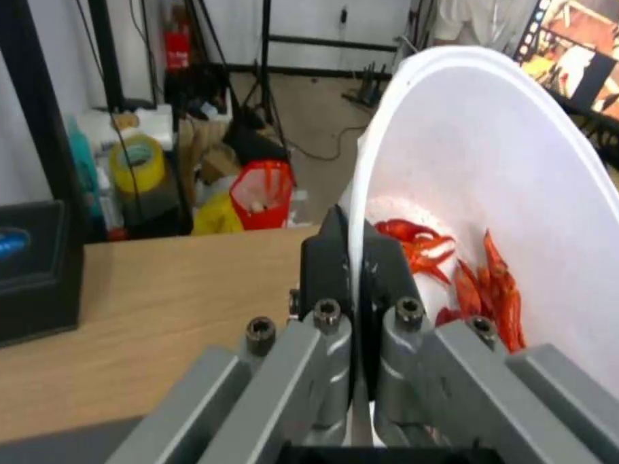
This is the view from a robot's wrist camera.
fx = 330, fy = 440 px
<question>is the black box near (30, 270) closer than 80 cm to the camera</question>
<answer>Yes.</answer>
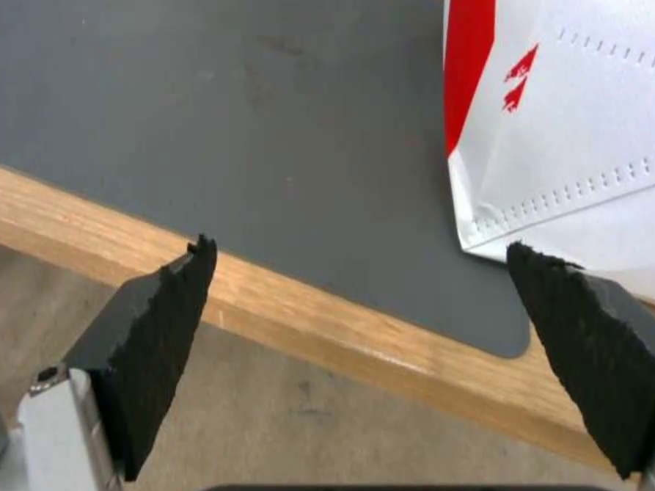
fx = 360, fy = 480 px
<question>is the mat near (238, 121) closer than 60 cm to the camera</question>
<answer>Yes.</answer>
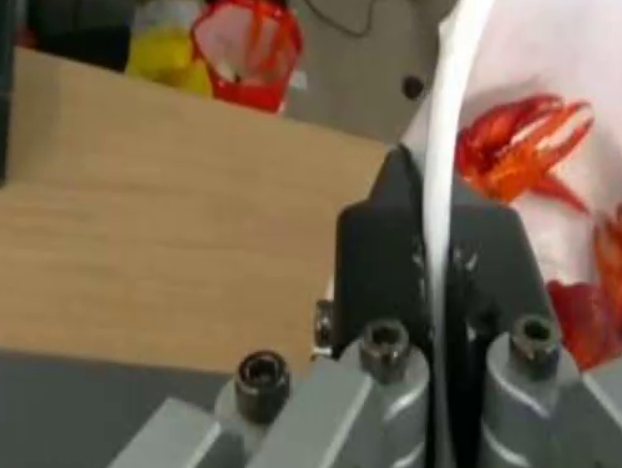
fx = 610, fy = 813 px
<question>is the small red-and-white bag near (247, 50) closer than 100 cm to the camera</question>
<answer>No.</answer>
